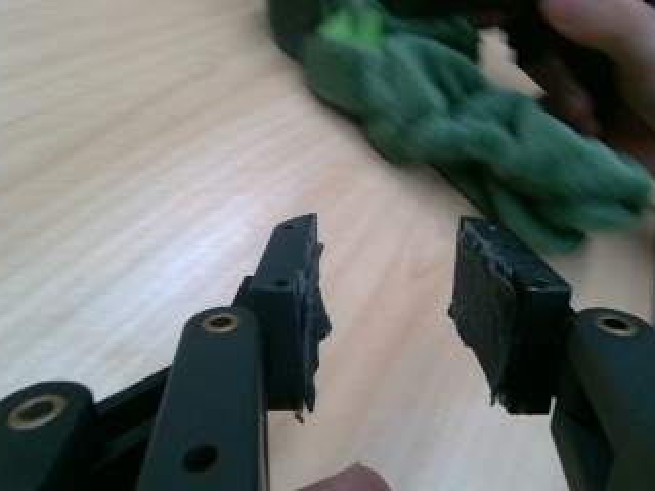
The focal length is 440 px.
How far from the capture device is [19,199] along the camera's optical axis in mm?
141

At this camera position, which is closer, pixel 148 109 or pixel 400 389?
pixel 400 389

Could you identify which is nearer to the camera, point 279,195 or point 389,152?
point 279,195

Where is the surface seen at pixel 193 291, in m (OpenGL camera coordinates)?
(-0.044, -0.015, -0.147)

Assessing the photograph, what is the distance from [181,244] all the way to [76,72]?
8.7 centimetres

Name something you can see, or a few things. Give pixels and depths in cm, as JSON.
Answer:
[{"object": "garment", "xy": [482, 131], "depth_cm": 20.9}]

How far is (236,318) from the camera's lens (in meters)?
0.071

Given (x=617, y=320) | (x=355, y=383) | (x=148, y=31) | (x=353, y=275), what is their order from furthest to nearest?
(x=148, y=31) > (x=353, y=275) > (x=355, y=383) > (x=617, y=320)

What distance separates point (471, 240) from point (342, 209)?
0.102 meters

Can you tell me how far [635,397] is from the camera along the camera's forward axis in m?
0.057

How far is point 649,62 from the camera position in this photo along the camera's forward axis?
18.5 cm

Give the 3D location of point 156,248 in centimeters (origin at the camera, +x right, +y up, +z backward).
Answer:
(-5.7, -0.1, -15.1)

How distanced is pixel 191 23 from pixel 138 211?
12.0 centimetres

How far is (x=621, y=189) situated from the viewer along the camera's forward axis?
0.628 feet

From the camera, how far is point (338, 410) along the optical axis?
14.5cm

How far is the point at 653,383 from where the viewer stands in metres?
0.059

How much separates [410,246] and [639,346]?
13.6cm

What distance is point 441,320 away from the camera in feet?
0.604
